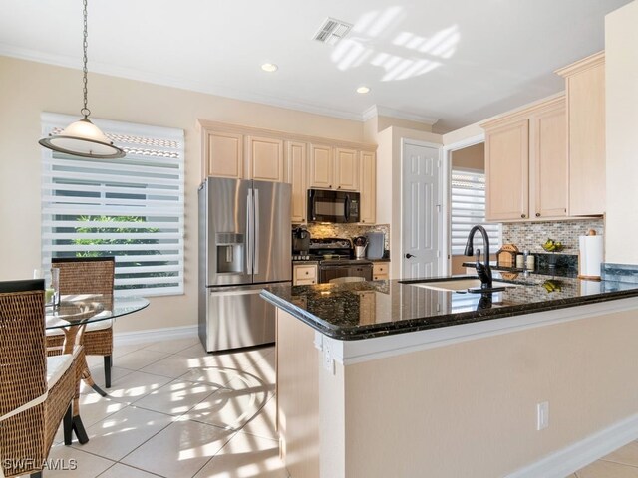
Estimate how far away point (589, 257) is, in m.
2.493
